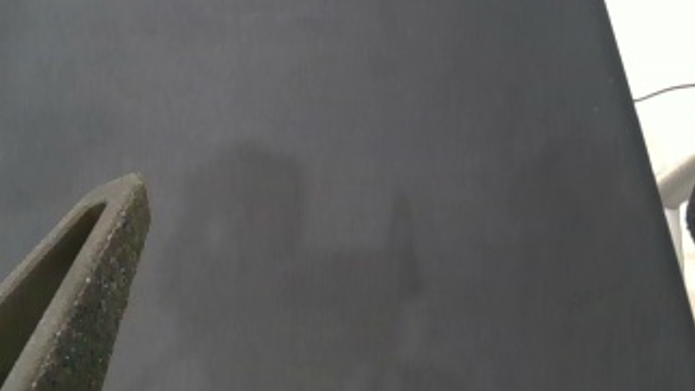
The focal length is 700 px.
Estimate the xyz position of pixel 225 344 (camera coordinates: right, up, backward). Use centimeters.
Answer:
(-5.8, -7.1, -33.2)

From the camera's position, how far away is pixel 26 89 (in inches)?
14.57

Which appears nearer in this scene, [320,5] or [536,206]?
[536,206]

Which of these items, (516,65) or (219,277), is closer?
(219,277)

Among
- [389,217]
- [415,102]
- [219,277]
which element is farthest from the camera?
[415,102]

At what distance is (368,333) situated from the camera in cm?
34.3

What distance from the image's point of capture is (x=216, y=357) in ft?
1.081

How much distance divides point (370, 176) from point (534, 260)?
97 millimetres

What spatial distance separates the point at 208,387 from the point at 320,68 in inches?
7.21

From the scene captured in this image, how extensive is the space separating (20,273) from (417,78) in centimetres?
32.6

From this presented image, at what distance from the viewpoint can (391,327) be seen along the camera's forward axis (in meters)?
0.346

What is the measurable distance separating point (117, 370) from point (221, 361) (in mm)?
47

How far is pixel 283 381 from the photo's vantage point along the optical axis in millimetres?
329

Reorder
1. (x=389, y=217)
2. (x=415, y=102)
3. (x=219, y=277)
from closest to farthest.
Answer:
(x=219, y=277) → (x=389, y=217) → (x=415, y=102)

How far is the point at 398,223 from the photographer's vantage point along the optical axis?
0.367 m

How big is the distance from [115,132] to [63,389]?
299mm

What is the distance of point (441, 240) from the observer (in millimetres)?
366

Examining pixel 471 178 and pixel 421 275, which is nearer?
pixel 421 275

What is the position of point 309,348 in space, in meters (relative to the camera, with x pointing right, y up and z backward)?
(-0.018, -0.074, -0.337)

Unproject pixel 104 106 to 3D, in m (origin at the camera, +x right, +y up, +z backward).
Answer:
(-0.127, 0.046, -0.372)

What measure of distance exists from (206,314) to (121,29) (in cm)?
16.7

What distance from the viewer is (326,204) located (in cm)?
36.6

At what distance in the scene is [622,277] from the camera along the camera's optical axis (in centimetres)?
37.0
